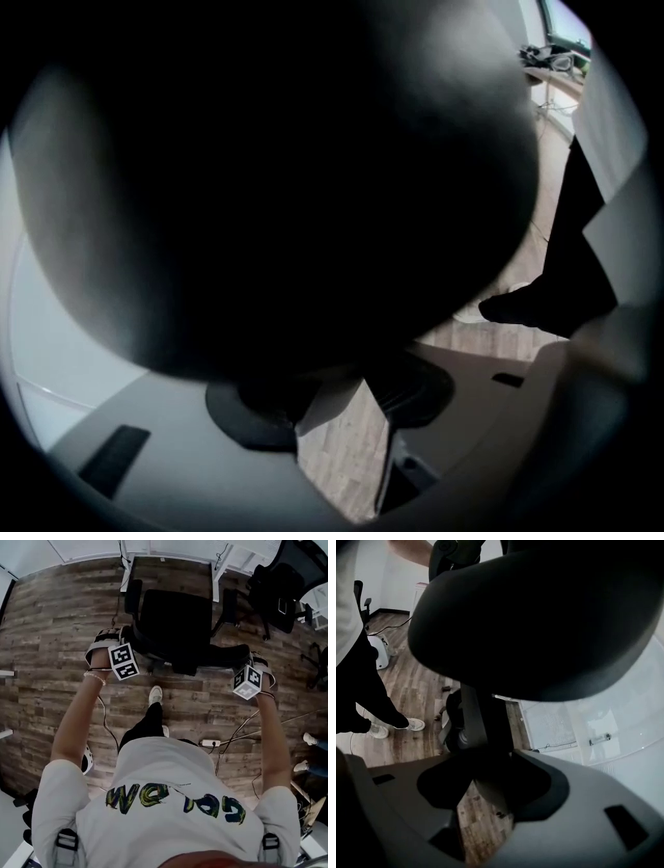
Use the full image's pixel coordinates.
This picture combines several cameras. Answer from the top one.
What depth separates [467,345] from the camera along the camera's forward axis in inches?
25.80

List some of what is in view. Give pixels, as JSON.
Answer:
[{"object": "dark backrest", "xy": [281, 178]}]

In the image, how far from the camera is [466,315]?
0.678 metres

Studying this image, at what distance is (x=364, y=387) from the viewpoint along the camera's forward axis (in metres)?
0.893

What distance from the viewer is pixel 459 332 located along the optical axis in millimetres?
710
